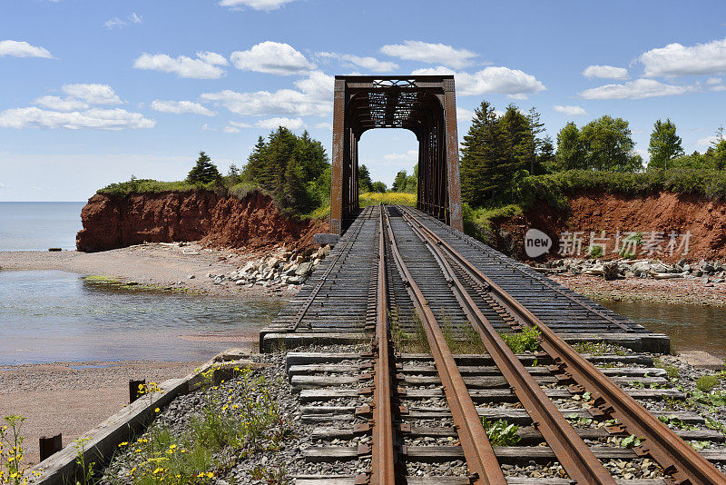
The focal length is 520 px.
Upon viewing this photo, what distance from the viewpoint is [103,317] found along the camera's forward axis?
23359 millimetres

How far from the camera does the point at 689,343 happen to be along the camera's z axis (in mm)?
15016

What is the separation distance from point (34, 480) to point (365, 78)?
74.2 feet

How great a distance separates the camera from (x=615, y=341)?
277 inches

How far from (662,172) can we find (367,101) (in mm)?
20219

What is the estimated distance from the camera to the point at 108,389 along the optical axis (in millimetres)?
12094

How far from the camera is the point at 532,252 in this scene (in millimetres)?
35062

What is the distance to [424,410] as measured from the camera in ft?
15.7

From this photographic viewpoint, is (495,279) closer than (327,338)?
No

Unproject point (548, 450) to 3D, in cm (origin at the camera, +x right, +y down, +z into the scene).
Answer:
(144, 161, 404)

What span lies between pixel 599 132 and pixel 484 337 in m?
78.8

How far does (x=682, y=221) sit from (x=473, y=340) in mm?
30661

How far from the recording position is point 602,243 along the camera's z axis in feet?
110

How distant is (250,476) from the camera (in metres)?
4.08

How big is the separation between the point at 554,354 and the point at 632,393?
1030 millimetres

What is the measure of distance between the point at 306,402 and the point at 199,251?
4210 centimetres

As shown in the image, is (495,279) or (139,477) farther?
(495,279)

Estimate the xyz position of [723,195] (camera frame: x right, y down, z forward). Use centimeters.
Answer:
(2093, -271, 3012)

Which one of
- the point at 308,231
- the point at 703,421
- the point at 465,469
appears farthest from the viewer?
the point at 308,231

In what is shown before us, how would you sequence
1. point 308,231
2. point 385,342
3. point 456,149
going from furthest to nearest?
point 308,231 → point 456,149 → point 385,342

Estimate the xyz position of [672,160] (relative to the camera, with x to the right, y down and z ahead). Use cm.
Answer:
(4322, -1149, 7262)

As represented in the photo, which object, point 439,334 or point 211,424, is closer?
point 211,424

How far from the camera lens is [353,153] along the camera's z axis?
3547 cm
